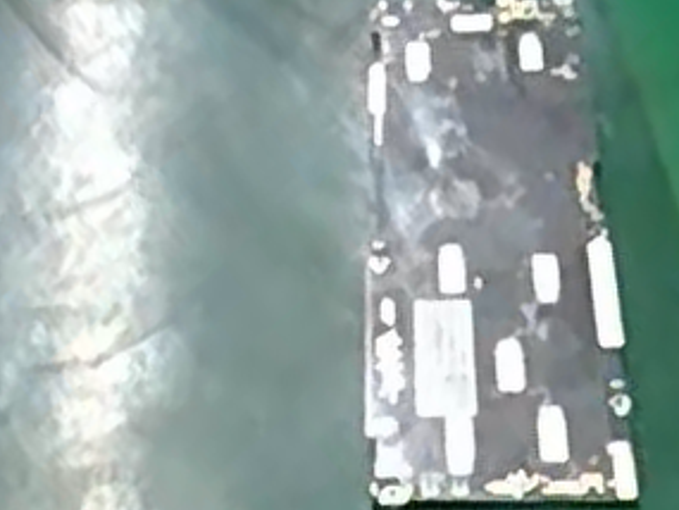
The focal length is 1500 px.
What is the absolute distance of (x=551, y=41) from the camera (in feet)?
1.05

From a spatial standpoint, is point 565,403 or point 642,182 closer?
point 565,403

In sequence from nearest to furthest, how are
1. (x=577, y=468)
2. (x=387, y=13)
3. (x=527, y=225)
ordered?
1. (x=577, y=468)
2. (x=527, y=225)
3. (x=387, y=13)

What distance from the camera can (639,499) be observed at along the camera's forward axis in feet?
0.83

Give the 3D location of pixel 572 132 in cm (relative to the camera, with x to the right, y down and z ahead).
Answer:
(4.7, -2.5, 30.6)

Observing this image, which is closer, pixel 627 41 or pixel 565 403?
pixel 565 403

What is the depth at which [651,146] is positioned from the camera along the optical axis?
308mm

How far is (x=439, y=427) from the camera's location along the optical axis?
26.1cm

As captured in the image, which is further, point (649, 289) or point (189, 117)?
point (189, 117)

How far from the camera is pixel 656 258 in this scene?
288 mm

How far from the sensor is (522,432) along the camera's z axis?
25.9 centimetres

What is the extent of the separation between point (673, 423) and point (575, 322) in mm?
25

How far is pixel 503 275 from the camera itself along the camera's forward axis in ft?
0.92

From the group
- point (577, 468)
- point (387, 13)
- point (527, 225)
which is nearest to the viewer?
point (577, 468)

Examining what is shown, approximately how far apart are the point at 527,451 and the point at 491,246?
0.148 ft

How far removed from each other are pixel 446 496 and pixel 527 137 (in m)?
0.09

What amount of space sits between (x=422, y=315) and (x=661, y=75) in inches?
3.55

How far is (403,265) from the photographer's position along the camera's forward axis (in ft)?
0.94

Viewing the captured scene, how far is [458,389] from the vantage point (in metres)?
0.27

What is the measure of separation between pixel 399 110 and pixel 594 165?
4.2 cm

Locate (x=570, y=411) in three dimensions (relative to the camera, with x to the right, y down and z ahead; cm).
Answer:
(4.0, 2.7, 26.2)

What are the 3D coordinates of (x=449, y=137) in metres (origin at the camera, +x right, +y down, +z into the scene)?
(0.022, -0.024, 0.306)

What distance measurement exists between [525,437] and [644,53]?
110mm
